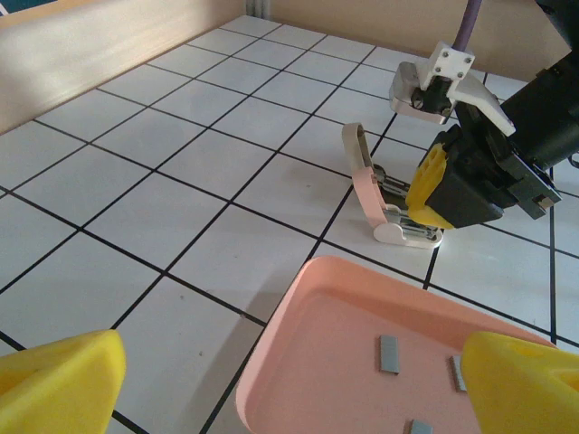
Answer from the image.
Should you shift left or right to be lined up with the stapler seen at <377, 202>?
Right
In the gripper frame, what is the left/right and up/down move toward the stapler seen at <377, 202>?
Right: 2.9 in and down: 2.0 in
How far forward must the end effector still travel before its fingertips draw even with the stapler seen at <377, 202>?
~8.4 in
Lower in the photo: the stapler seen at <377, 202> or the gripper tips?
The gripper tips
